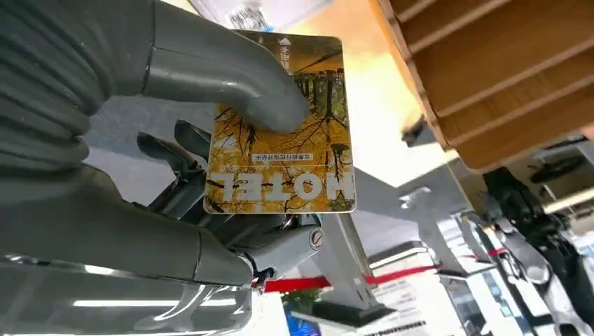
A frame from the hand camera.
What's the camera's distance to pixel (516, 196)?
176.0 cm

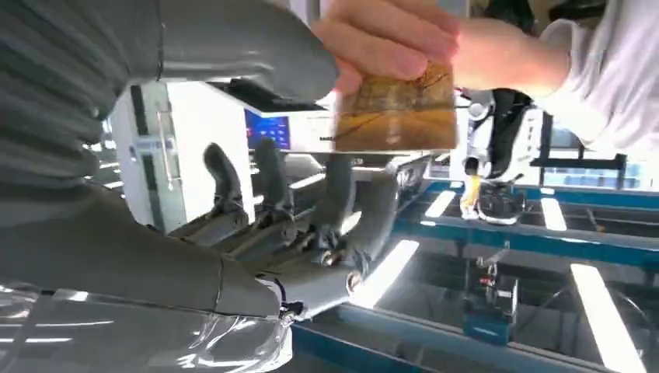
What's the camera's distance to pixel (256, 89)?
131.6 cm

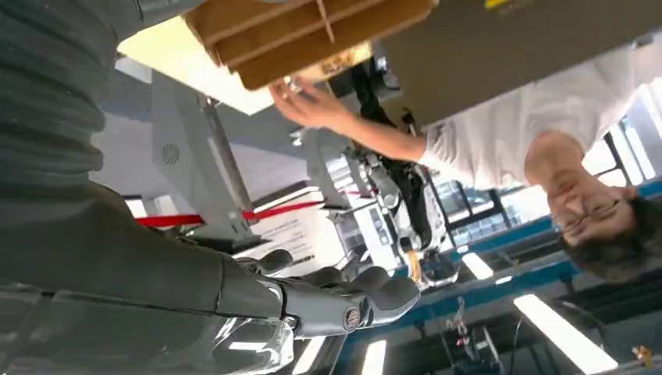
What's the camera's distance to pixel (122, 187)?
338.0 cm

